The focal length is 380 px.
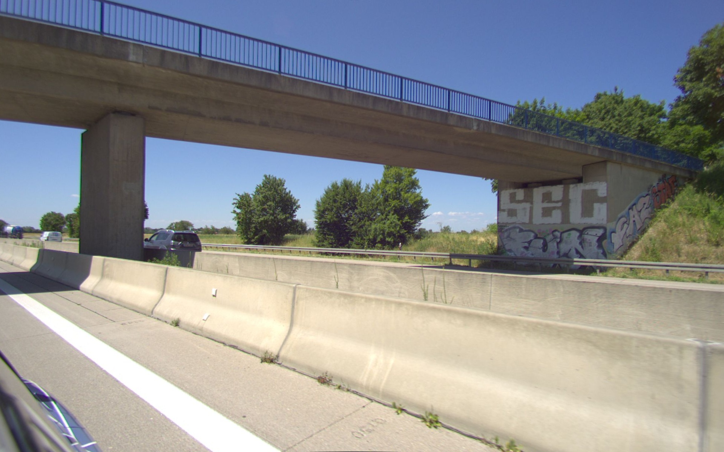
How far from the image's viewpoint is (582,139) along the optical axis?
19.7 m

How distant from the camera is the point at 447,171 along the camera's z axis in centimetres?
2095

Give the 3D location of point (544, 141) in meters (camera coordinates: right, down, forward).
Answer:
(8.95, -3.86, 17.88)

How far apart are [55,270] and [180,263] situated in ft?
13.6

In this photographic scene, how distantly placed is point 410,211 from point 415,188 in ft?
7.98

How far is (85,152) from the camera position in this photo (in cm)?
1270

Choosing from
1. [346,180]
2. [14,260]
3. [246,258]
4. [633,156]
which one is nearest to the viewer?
[246,258]

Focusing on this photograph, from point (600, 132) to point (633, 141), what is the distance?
347 centimetres

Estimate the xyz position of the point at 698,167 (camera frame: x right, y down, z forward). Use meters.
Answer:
(23.79, -3.84, 26.13)

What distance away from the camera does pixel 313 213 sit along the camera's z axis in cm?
3606

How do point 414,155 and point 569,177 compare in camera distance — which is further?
point 569,177

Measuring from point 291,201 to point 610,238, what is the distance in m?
34.4

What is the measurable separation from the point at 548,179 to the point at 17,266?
89.3ft

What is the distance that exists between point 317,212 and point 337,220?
3.15m

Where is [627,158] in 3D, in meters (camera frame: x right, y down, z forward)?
(15.45, -3.71, 21.46)

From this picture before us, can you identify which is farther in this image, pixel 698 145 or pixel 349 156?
pixel 698 145

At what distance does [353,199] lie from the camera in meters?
34.4

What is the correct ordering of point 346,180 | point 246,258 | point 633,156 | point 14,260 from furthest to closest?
point 346,180, point 633,156, point 14,260, point 246,258

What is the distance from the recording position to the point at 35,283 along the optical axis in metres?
10.8

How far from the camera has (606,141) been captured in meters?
20.8

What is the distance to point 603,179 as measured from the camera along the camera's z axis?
2111 centimetres

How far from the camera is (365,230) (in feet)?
109
